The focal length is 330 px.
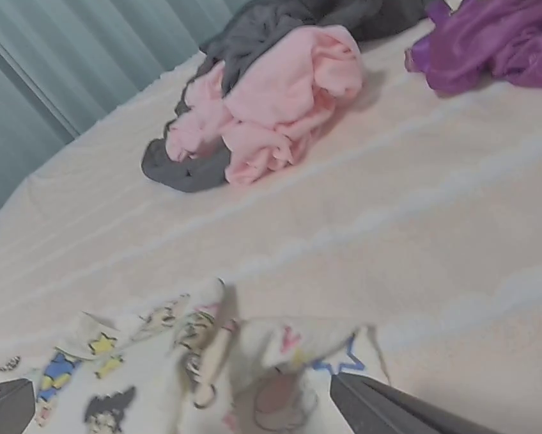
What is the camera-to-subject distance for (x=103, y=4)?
1195 mm

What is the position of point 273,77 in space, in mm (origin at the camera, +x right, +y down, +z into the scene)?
(6, -126, 293)

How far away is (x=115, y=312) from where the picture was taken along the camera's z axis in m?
0.26

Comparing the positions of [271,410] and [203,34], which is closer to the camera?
[271,410]

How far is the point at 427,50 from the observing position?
272 millimetres

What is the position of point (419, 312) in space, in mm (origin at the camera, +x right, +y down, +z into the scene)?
(75, 45, 161)

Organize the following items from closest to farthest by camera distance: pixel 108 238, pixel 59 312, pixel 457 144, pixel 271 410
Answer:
1. pixel 271 410
2. pixel 457 144
3. pixel 59 312
4. pixel 108 238

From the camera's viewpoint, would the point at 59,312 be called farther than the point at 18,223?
No

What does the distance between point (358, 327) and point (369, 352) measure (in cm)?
1.3

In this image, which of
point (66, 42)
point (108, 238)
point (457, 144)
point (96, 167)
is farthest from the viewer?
point (66, 42)

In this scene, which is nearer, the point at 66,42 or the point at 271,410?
the point at 271,410

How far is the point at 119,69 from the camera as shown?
54.57 inches

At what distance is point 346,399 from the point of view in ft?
0.29

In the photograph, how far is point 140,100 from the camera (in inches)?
39.32

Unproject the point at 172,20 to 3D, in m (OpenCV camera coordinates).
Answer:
(-0.397, -0.882, 1.301)

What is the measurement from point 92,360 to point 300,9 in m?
0.45

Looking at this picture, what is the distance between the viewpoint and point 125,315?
0.25 meters

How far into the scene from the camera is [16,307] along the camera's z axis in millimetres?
364

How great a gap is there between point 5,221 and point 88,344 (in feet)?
3.29

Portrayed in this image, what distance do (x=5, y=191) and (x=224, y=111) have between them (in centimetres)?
210.9

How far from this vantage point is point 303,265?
21.6cm

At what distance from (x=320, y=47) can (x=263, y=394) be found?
0.878ft

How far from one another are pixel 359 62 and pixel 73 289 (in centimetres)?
38.4
